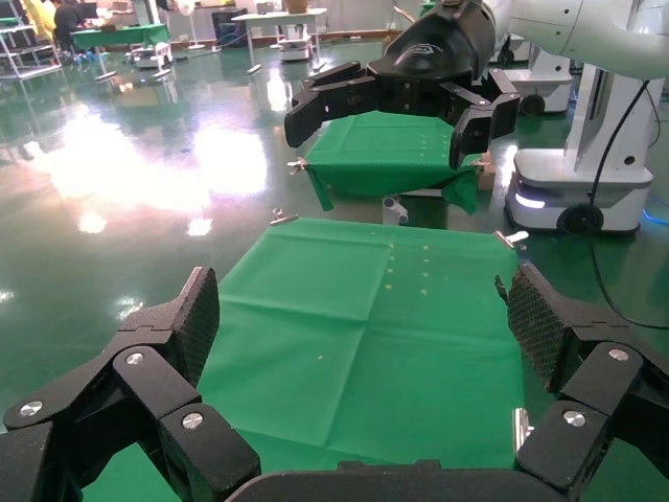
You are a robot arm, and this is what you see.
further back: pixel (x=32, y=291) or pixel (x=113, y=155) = pixel (x=113, y=155)
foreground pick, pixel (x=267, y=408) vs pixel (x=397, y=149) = pixel (x=267, y=408)
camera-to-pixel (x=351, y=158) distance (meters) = 1.45
